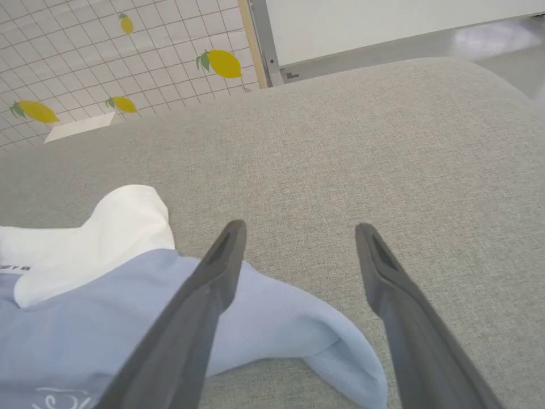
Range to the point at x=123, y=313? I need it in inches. approximately 7.4 inches
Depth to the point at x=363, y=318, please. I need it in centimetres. approximately 17.5 centimetres
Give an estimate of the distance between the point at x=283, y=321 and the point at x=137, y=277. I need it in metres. approximately 0.112 metres
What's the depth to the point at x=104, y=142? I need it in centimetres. approximately 35.9 centimetres
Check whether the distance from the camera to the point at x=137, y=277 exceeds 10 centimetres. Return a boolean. true
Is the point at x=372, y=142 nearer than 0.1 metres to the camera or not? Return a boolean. false
